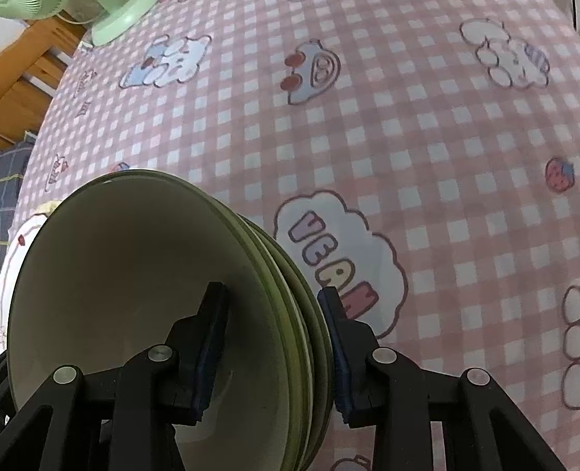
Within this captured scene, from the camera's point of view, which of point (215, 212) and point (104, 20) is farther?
point (104, 20)

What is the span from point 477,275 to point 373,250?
6.1cm

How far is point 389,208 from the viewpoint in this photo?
176mm

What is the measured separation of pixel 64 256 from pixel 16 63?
85.0cm

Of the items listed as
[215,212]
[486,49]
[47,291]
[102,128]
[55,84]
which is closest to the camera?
[215,212]

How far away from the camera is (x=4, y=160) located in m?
0.756

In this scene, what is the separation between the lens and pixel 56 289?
0.112 meters

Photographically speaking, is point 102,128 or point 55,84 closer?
point 102,128

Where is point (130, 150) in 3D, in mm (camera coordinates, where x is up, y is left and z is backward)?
(80, 152, -269)

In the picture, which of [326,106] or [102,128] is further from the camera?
[102,128]

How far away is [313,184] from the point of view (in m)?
0.195

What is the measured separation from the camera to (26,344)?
99 mm

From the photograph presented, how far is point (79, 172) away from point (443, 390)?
1.223ft

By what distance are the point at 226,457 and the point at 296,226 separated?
13.3 centimetres

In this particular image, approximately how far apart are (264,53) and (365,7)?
0.333ft

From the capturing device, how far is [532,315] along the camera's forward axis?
0.434 ft

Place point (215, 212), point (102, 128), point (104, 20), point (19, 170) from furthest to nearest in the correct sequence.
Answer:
1. point (19, 170)
2. point (104, 20)
3. point (102, 128)
4. point (215, 212)

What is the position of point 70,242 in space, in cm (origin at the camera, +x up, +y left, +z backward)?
(-0.4, 9.1, -11.0)

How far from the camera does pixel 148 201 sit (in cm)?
10.0

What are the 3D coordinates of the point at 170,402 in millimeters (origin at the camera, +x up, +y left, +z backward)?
(-40, 28, -65)

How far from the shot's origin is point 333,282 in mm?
176

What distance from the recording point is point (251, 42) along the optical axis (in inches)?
9.94

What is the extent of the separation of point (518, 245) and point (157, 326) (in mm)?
190
